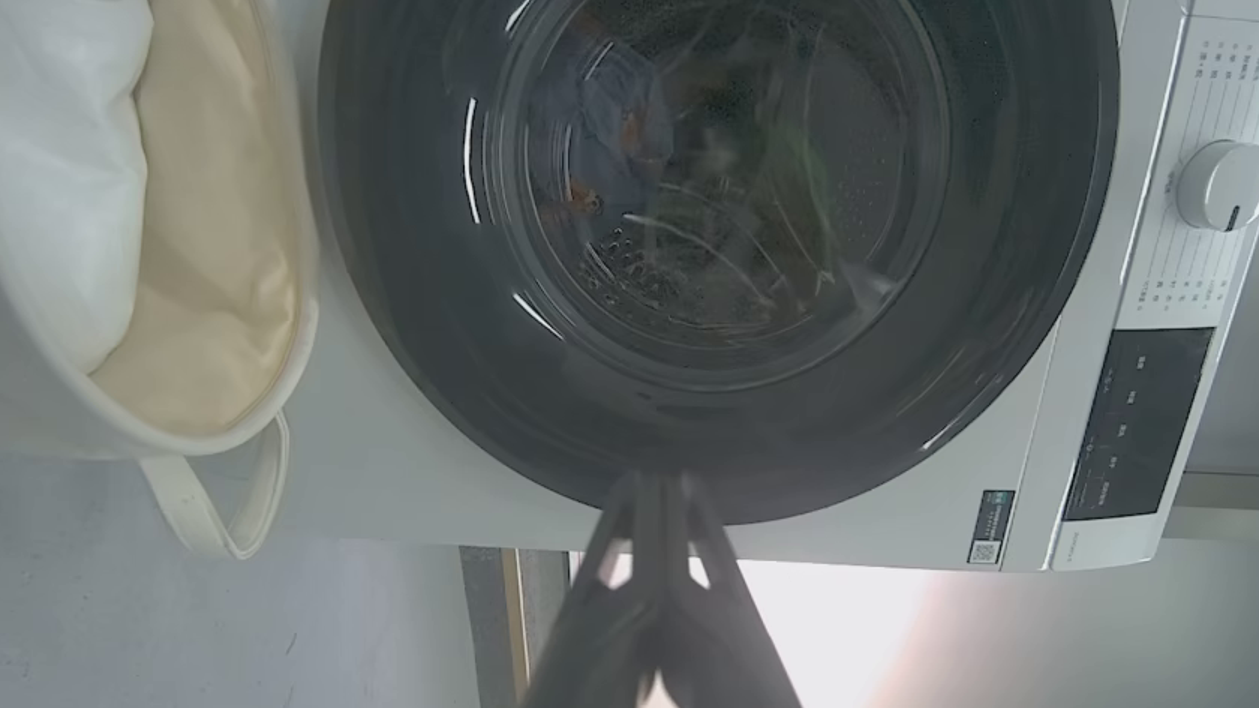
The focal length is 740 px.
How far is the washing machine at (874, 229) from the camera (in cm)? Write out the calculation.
Real size ≈ 60.4 cm
Edge pixels: (324, 229), (1258, 229)
Size in the image = 1258 − 324 = 934 px
Distance from the camera = focal length × real size / size in the image = 740 × 60.4 / 934 = 47.9 cm
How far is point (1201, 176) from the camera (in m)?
0.44
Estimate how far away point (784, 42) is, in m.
0.46
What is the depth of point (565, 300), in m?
0.53
